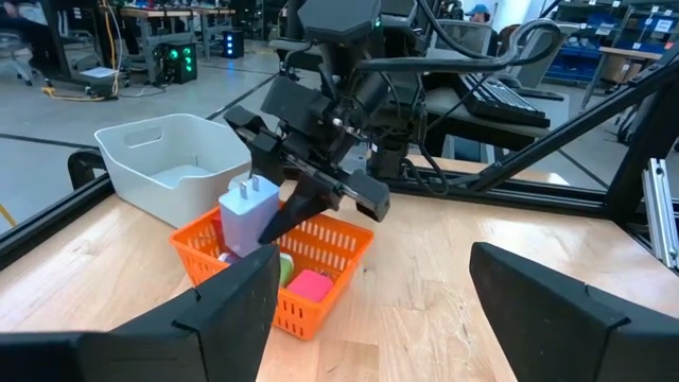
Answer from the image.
The spot at pixel 48,135 and the power adapter at 249,213 are 126.4 in apart.
The spot at pixel 642,92 and the spot at pixel 211,57 are 243.5 in apart.
The spot at pixel 309,167 and the spot at pixel 99,204 are 11.5 in apart.
The spot at pixel 170,163 and the spot at pixel 23,240 are 8.3 in apart.
From the lens, the power adapter at 249,213 is about 10.8 in away.
The range from the camera to the spot at pixel 309,167 is 12.7 in.
Depth-wise, of the spot at pixel 642,92 and the spot at pixel 23,240, the nearer is the spot at pixel 23,240.
